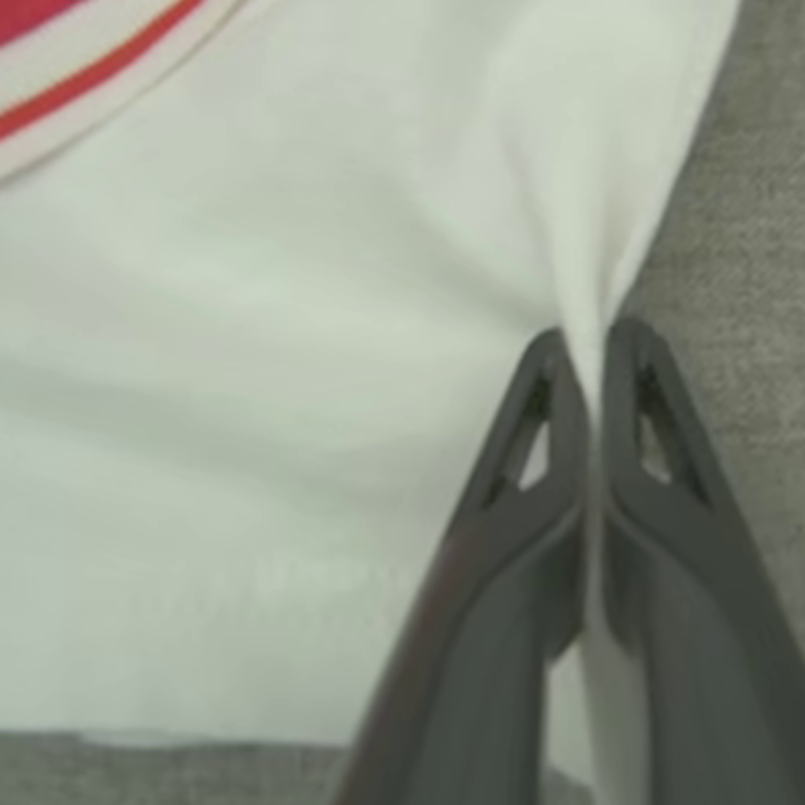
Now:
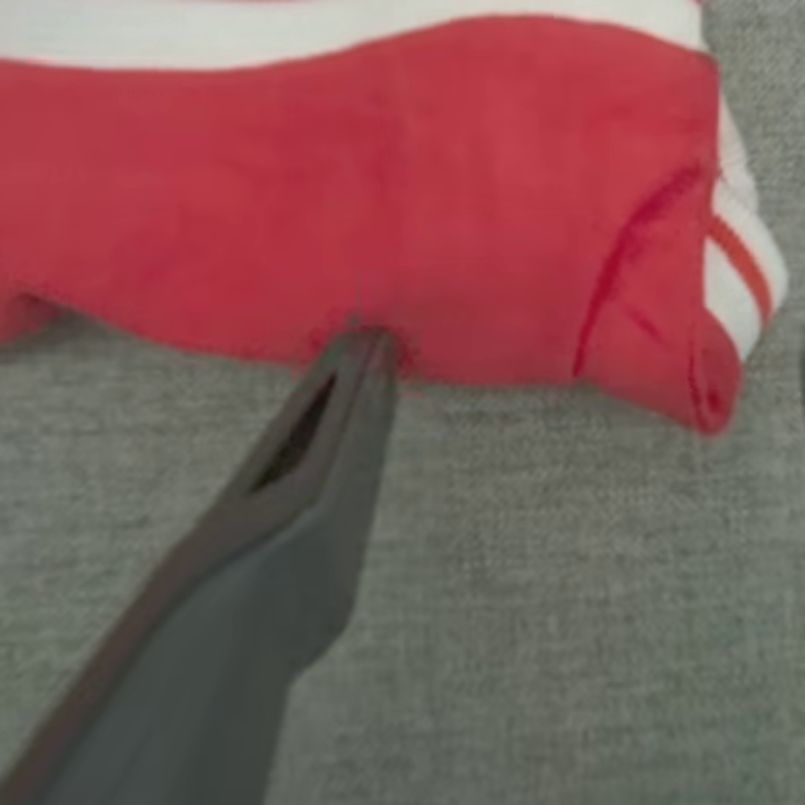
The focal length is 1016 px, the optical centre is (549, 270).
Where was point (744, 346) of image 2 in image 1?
moved
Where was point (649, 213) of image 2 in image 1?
moved
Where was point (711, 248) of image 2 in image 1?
moved
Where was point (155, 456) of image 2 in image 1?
out of view
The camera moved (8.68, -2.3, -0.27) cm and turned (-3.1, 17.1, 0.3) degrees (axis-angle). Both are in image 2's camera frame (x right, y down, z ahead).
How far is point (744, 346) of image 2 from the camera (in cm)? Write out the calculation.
In image 1: it moved, so can't triangulate
Depth ≈ 11.3 cm
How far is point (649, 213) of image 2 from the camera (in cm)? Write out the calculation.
In image 1: it moved, so can't triangulate
Depth ≈ 10.7 cm
